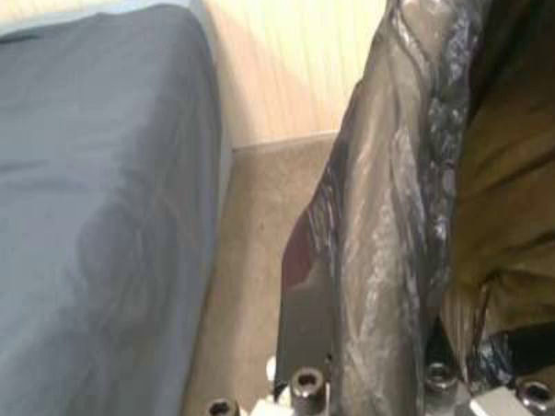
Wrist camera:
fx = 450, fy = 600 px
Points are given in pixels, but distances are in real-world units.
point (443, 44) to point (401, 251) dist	40 mm
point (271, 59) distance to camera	873 mm
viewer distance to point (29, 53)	747 mm
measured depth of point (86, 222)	441 mm
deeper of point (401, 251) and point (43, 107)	point (43, 107)
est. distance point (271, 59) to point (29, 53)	400 mm
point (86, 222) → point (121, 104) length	172 mm
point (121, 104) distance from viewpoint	577 mm
